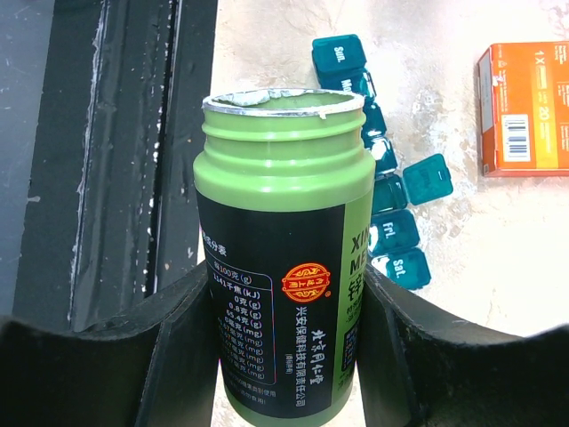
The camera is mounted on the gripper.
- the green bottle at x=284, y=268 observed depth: 3.4 inches
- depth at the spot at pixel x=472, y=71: 11.3 inches
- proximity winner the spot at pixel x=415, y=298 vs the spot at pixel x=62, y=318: the spot at pixel x=415, y=298
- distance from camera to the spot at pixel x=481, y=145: 11.0 inches
